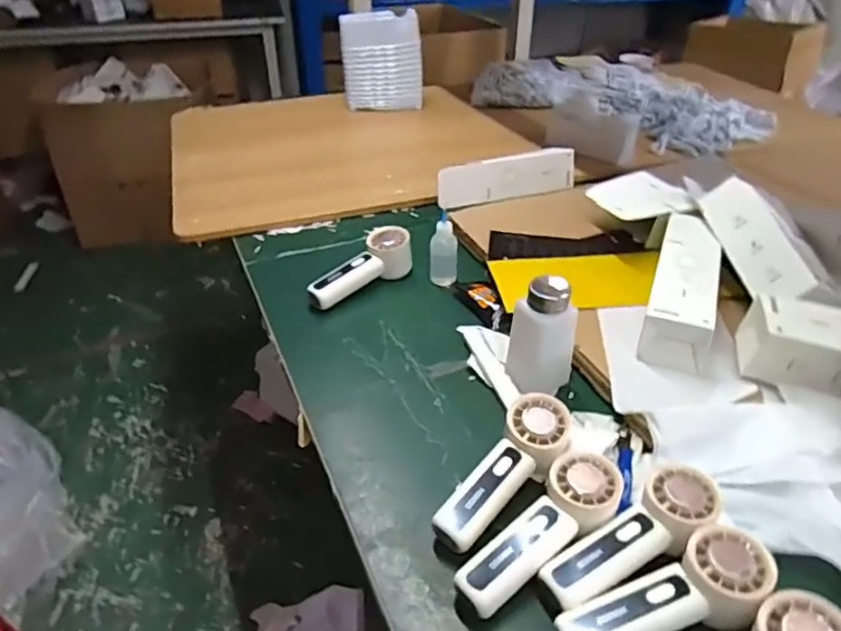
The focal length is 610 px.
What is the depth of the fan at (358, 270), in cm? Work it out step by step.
Edges: (306, 288), (411, 244)
True span ≈ 15.0 cm
Span in the image = √((411 - 306)² + (288 - 244)²) = 114 px
Distance = focal length × true span / span in the image = 610 × 15.0 / 114 = 80.3 cm
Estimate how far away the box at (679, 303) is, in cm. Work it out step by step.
Edges: (700, 218), (665, 368)
True span ≈ 17.7 cm
Span in the image = √((700 - 665)² + (368 - 218)²) = 154 px
Distance = focal length × true span / span in the image = 610 × 17.7 / 154 = 70.1 cm
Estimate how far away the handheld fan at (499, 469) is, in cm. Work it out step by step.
Edges: (559, 399), (451, 550)
True span ≈ 16.2 cm
Span in the image = √((559 - 451)² + (550 - 399)²) = 186 px
Distance = focal length × true span / span in the image = 610 × 16.2 / 186 = 53.1 cm
